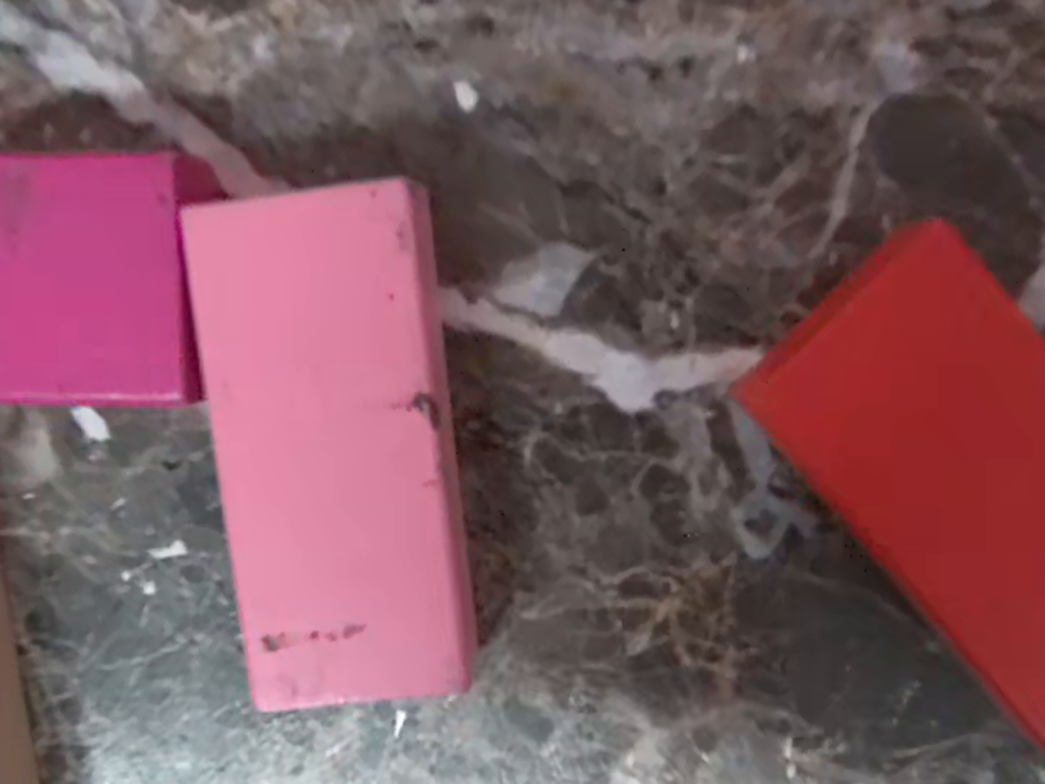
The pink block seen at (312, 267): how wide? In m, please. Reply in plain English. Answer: Side to side, the width of the pink block seen at (312, 267) is about 0.029 m.
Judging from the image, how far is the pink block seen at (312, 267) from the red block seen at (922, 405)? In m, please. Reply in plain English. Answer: A string stretched from the pink block seen at (312, 267) to the red block seen at (922, 405) would measure 0.075 m.
